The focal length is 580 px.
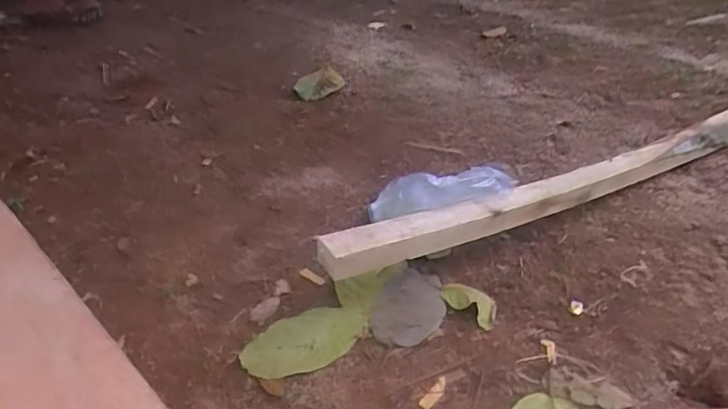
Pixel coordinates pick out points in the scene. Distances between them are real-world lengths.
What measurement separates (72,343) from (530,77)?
47.99 inches

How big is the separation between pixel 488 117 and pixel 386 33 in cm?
65.4

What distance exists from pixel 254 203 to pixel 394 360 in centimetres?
47.4

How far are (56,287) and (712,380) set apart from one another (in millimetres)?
870

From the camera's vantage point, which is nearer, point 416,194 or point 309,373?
point 309,373

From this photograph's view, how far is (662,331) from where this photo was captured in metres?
0.798

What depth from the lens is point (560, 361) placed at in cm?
76.8

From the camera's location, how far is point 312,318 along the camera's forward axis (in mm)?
838

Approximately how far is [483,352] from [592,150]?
592 mm

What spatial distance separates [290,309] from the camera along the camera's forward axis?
2.886 feet

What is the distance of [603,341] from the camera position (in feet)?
2.617

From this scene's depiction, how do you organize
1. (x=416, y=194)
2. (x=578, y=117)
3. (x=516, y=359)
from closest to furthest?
1. (x=516, y=359)
2. (x=416, y=194)
3. (x=578, y=117)

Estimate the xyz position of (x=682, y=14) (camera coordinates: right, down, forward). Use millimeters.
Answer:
(1007, -601, 1820)

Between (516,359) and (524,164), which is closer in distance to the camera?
(516,359)

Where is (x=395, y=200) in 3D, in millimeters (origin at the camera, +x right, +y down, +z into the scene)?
(47, -6, 861)

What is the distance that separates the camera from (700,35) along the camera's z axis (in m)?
1.674

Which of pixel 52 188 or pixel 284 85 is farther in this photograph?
pixel 284 85

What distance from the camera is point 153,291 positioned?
0.927m

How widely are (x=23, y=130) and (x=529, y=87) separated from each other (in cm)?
128.0

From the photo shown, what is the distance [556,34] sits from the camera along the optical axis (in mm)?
1738

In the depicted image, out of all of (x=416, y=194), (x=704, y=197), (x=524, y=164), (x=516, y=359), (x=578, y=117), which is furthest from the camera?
(x=578, y=117)

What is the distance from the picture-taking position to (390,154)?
1.195 meters

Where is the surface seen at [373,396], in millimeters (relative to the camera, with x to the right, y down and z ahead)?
(12, 246, 734)
